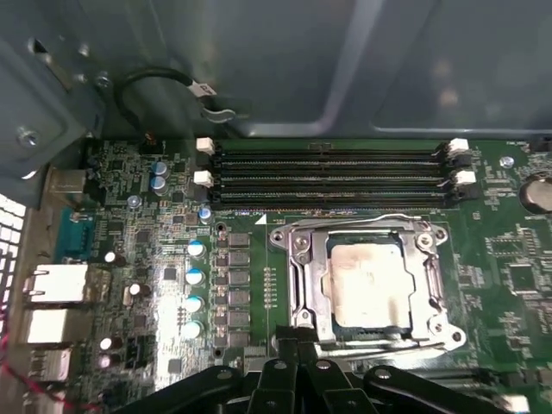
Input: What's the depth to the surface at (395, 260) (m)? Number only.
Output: 0.186
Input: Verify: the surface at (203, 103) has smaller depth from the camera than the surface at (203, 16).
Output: no
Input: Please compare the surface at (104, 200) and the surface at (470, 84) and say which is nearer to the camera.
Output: surface at (470, 84)
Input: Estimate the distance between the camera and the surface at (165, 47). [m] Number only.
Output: 0.147
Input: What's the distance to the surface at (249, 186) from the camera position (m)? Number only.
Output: 0.202
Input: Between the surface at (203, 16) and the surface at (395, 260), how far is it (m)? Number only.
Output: 0.149
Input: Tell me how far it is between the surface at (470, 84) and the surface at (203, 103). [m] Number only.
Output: 0.138
